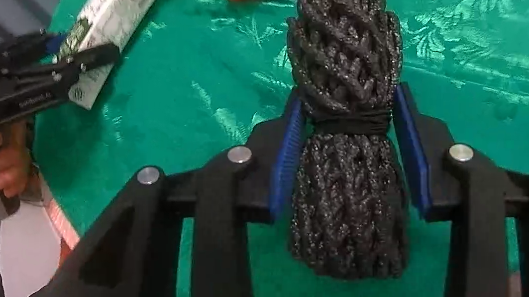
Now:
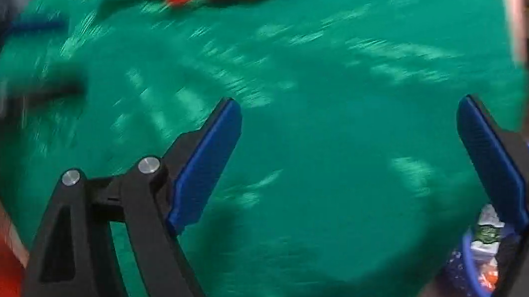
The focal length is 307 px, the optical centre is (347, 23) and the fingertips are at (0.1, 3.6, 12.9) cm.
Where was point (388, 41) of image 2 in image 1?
[496, 51]
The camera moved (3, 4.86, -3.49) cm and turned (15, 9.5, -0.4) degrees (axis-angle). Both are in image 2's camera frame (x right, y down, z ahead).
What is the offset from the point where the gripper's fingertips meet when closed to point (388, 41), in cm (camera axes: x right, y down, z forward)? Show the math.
Match in image 1: (496, 51)
Lens distortion: large, but it has little effect on this depth
With the camera's turn undone = (496, 51) rotated by (-15, -9.5, 0.4) degrees = (443, 132)
Parallax in y = 132 − 41 = 91 px
Pixels from centre = 132 − 23 = 109 px
Depth = (focal length × move down − pixels from centre × move ahead) ÷ parallax = (307 × 4.86 − 109 × (-3.49)) ÷ 91 = (1492.02 − (-380.41)) ÷ 91 = 1872.43 ÷ 91 = 20.6 cm
Right of the camera = (x − centre x) × depth ÷ focal length = (388 − 347) × 20.6 ÷ 307 = 2.8 cm
Down from the camera = (y − centre y) × depth ÷ focal length = (41 − 23) × 20.6 ÷ 307 = 1.2 cm
From the fingertips = (right, down, depth) − fingertips = (2.8, 1.2, 20.6) − (0.1, 3.6, 12.9) = (2.7, -2.4, 7.7) cm
Is that point where the fingertips would close? no
